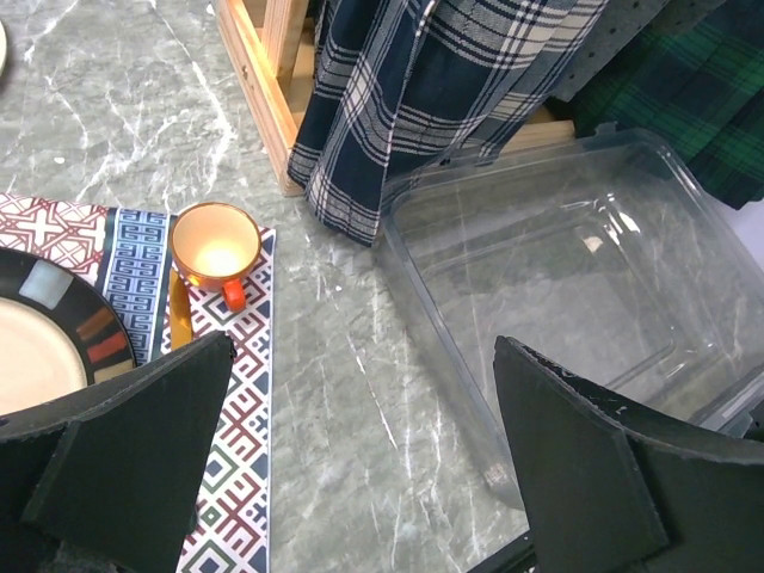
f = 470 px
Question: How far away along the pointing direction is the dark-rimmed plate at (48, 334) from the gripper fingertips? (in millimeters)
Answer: 94 millimeters

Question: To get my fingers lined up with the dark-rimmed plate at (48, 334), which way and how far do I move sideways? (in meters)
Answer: 0.224 meters to the left

